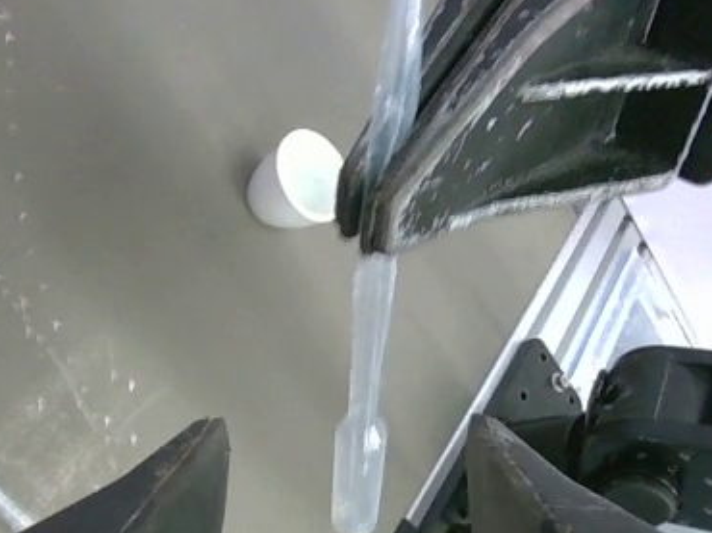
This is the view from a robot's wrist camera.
### Along the tool's pointing axis, how far past the tip is the white round cup (cm)?
approx. 20.1 cm

### Horizontal alignment with the white round cup requires moving which way, left or right?
left

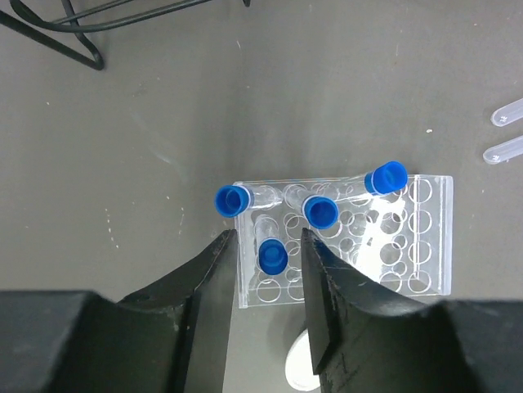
### Along the tool's pointing axis, how far past the tip is the blue cap @ (x=389, y=178) (cm)?
approx. 1.4 cm

### Horizontal alignment with the blue cap @ (x=389, y=178) requires moving which way, left or right?
right

